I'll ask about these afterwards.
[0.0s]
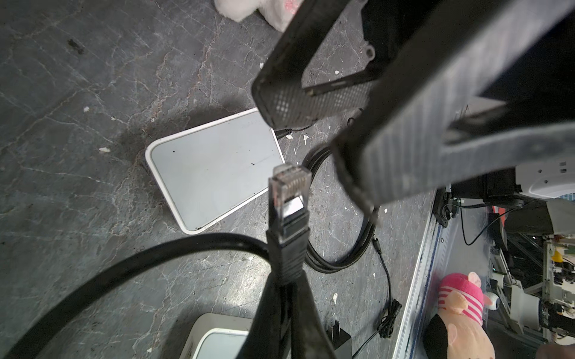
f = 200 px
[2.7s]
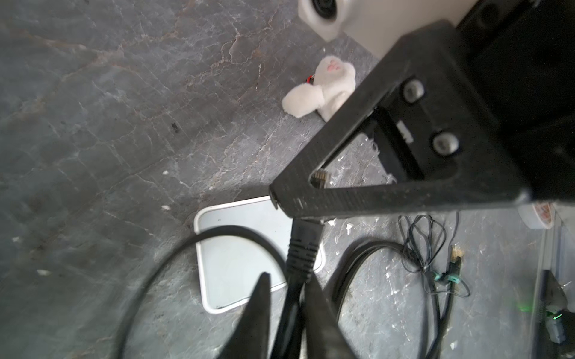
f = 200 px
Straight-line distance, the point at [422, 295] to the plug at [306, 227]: 268 mm.
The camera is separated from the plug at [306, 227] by 81 mm.
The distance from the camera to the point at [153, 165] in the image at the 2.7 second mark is 163 mm.
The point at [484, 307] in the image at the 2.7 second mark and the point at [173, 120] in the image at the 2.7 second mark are 475 mm apart.
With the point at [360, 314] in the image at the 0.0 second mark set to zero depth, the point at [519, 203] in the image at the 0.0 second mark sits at 84 mm.
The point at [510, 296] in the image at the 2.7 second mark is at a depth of 335 mm.
